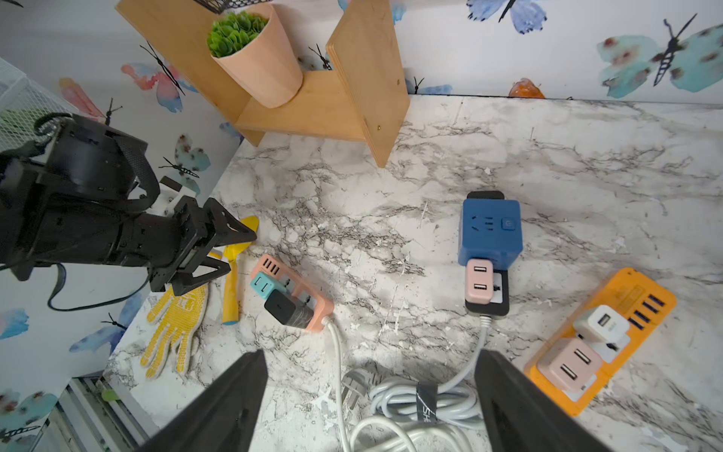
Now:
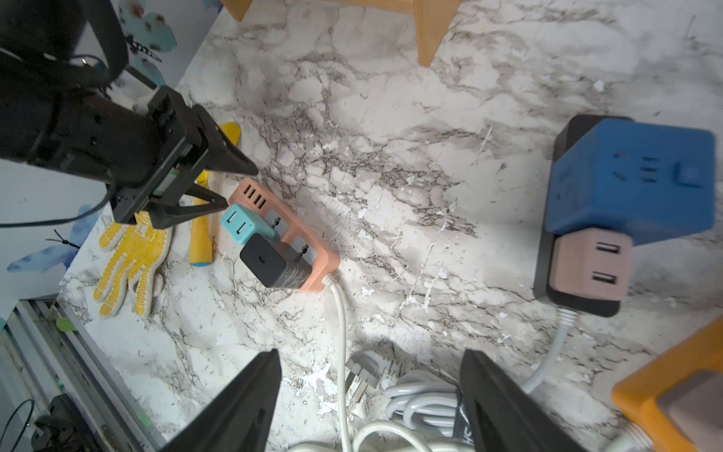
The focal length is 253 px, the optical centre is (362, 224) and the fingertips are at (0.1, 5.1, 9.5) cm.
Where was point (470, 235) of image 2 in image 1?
[421, 275]
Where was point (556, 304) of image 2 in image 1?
[475, 313]
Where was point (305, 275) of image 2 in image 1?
[309, 317]
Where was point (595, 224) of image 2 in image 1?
[474, 257]
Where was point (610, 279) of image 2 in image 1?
[484, 287]
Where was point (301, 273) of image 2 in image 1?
[306, 315]
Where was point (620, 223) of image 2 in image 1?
[483, 254]
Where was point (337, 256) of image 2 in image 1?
[332, 302]
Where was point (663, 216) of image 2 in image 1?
[498, 247]
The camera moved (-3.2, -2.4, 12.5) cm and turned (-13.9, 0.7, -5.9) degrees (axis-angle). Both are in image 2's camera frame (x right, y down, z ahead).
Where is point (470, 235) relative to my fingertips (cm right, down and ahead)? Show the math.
In image 1: (421, 275)
Lens distortion: small
Corrected for the turn = (421, 275) rotated by (13.9, -0.7, 5.9) degrees = (414, 218)
Shift in x = 414 - 470 = -56 px
Pixels from centre = 414 - 362 = 52 px
Depth = (focal length * move right - pixels from centre * move ahead) / shift = (253 * (-3.2) - 52 * 12.5) / (-56) = (-809.6 - 650) / (-56) = -1459.6 / (-56) = 26.1 cm
Right of the camera = (x - centre x) * depth / focal length = (470 - 362) * 26.1 / 253 = 11.1 cm
Down from the camera = (y - centre y) * depth / focal length = (235 - 224) * 26.1 / 253 = 1.1 cm
From the fingertips = (right, down, depth) - fingertips = (11.1, 1.1, 26.1) - (0.1, 5.1, 9.5) = (11.0, -4.0, 16.6) cm
Is that point where the fingertips would close? no
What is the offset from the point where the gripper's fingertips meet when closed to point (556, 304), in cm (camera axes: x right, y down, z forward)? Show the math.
In image 1: (475, 313)
Lens distortion: small
Corrected for the turn = (475, 313) rotated by (13.9, -0.7, 5.9) degrees = (459, 258)
Shift in x = 459 - 556 = -97 px
Pixels from centre = 459 - 362 = 97 px
Depth = (focal length * move right - pixels from centre * move ahead) / shift = (253 * (-3.2) - 97 * 12.5) / (-97) = (-809.6 - 1212.5) / (-97) = -2022.1 / (-97) = 20.8 cm
Right of the camera: about 15.9 cm
Down from the camera: about 6.1 cm
From the fingertips = (right, down, depth) - fingertips = (15.9, 6.1, 20.8) - (0.1, 5.1, 9.5) = (15.8, 1.0, 11.3) cm
Is that point where the fingertips would close? no
